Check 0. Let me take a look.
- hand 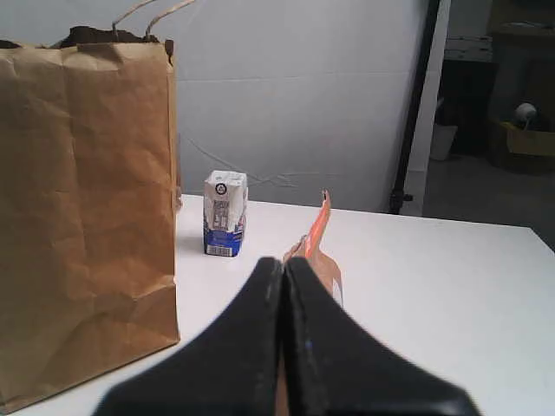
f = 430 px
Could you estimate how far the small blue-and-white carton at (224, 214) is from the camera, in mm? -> around 509 mm
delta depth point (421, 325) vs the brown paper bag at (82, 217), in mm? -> around 148 mm
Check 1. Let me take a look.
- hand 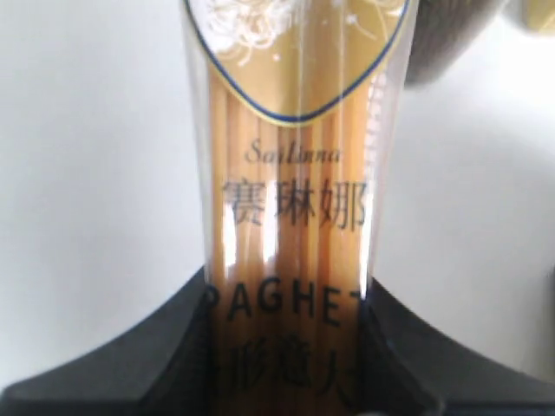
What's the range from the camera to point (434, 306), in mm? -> around 273 mm
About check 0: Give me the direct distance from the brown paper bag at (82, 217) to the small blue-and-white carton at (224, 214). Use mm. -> around 227 mm
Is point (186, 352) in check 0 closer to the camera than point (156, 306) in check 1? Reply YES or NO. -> YES
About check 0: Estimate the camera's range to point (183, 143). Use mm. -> around 957 mm
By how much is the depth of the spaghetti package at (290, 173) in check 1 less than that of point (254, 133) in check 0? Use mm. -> 864 mm
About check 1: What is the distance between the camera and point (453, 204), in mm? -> around 290 mm
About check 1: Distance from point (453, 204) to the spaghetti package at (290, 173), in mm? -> around 236 mm
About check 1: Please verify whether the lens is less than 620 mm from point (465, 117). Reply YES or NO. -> YES
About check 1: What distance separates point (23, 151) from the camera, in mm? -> around 275 mm
